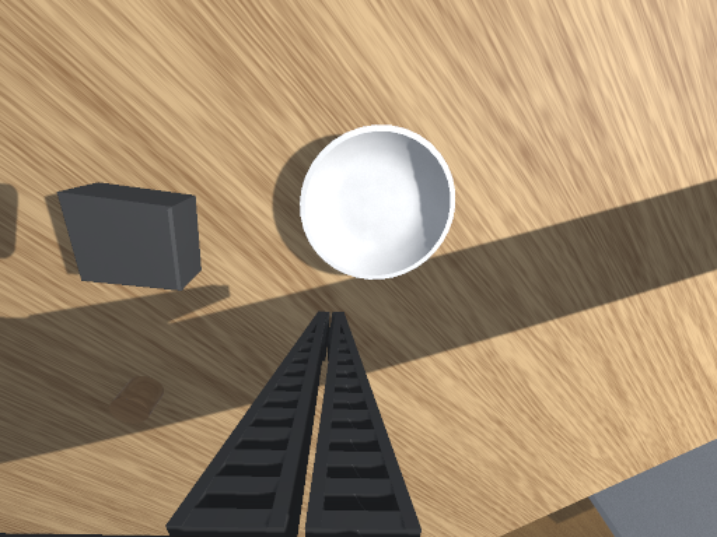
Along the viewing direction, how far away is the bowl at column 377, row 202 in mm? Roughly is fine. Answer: 188 millimetres.
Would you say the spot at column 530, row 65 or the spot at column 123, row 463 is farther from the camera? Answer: The spot at column 123, row 463.
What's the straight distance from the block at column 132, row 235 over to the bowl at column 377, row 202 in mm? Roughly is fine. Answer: 140 millimetres.
